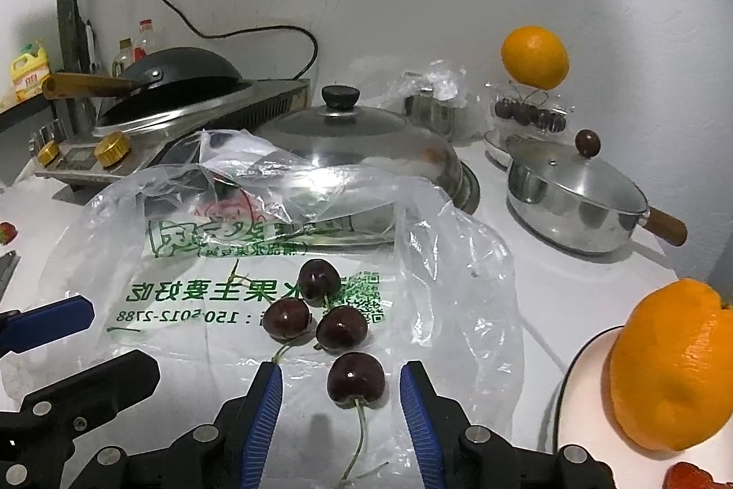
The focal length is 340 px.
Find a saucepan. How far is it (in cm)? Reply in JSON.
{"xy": [572, 198], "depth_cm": 23.4}
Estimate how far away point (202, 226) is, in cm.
26.8
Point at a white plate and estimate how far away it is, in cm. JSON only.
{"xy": [587, 423], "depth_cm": 13.8}
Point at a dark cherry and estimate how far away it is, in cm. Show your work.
Location: (356, 376)
Edge pixels: (327, 379), (385, 379)
Apparent size = 385 - 327 = 58 px
Physical size: about 2.9 cm
Distance = focal length * physical size / apparent size = 340 * 2.9 / 58 = 17.0 cm
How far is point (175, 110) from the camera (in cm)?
35.1
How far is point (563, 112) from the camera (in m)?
0.33
